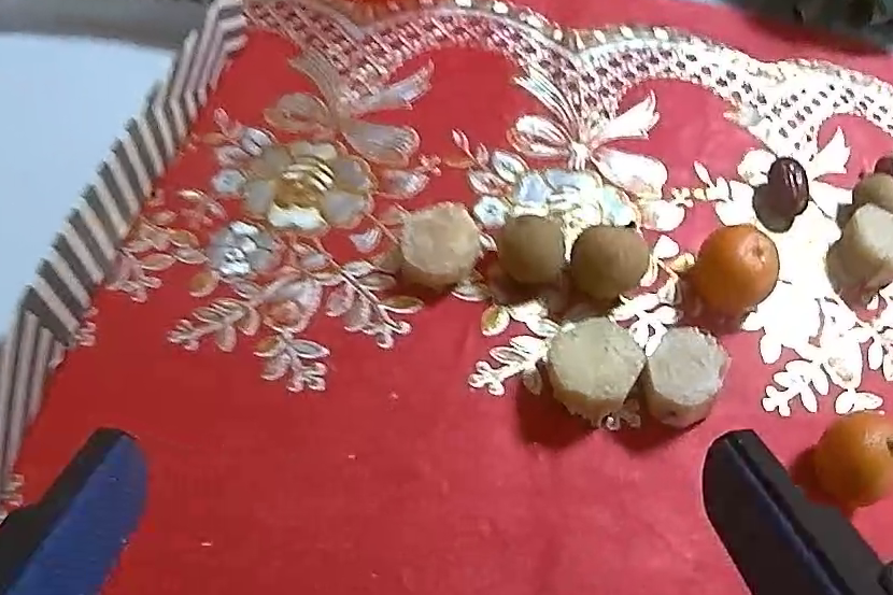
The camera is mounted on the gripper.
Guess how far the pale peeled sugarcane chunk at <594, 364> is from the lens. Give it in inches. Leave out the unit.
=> 8
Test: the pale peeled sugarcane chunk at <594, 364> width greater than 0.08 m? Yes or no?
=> no
